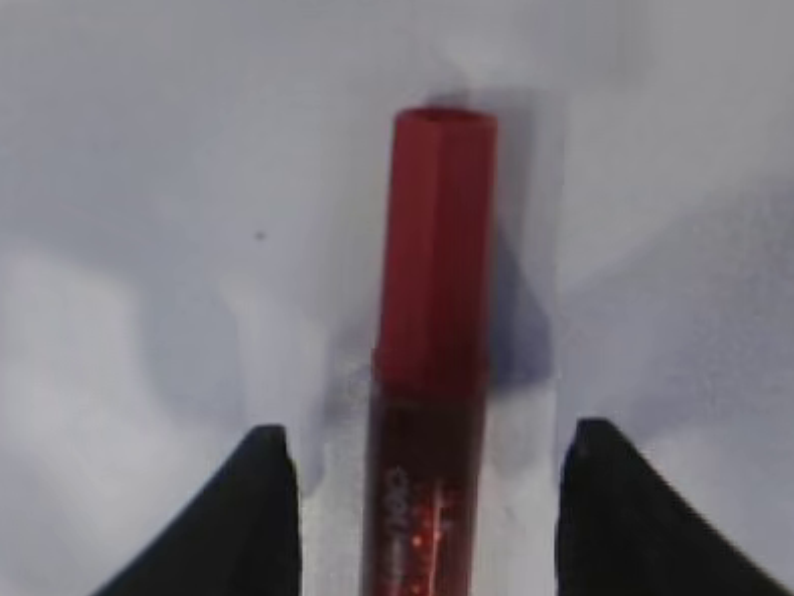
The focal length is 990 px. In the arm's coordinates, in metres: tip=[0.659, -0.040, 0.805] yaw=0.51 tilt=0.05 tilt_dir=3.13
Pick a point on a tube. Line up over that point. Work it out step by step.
Tube: at (430, 466)
Going straight down, the gripper lands at: (424, 450)
Error right in the picture ~ 0.001 m
Error up in the picture ~ 0.003 m
Picture right, in the arm's axes = (cos(yaw), sin(yaw)) = (cos(0.51), sin(0.51)) = (0.873, 0.488)
Picture up, in the arm's axes = (-sin(yaw), cos(yaw)) = (-0.488, 0.873)
Move = error right * picture right + error up * picture up = 0.001 * (0.873, 0.488) + 0.003 * (-0.488, 0.873) = (-0.001, 0.003) m
New position = tip + move = (0.659, -0.040) + (-0.001, 0.003) = (0.658, -0.037) m
Length of the move = sqrt((-0.001)**2 + 0.003**2) = 0.003 m
Lined up already (within 0.02 m)? 0.003 < 0.02, so yes
